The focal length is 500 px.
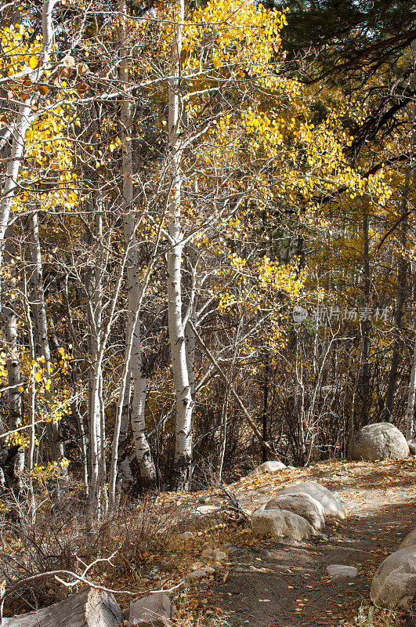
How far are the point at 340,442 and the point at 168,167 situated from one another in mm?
6870

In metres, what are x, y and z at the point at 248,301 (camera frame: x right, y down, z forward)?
(0.71, -0.21, 8.81)

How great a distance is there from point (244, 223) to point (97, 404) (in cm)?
446

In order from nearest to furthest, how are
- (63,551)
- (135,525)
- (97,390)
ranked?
1. (63,551)
2. (135,525)
3. (97,390)

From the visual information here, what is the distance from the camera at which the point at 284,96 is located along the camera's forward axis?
877cm

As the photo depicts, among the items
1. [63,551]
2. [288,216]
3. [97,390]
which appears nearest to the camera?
[63,551]

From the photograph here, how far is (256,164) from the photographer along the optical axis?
8.42m

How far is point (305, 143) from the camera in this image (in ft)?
26.8

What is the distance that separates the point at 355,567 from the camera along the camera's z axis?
4125mm

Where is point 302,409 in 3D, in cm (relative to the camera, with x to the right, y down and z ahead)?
(172, 176, 920)

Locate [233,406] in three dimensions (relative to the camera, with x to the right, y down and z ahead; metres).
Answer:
(0.56, 2.06, 11.16)

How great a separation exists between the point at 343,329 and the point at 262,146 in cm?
466

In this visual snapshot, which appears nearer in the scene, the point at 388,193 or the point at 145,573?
the point at 145,573

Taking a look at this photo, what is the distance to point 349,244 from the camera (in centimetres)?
1303

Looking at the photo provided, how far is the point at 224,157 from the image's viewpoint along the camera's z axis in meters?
7.85

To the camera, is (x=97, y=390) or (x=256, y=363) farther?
(x=256, y=363)

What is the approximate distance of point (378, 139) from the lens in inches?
348

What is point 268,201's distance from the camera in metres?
8.32

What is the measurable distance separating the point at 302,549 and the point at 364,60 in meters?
7.00

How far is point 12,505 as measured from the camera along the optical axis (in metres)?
5.64

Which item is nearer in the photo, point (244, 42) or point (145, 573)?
point (145, 573)

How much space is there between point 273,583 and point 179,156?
500cm

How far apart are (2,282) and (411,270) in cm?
937
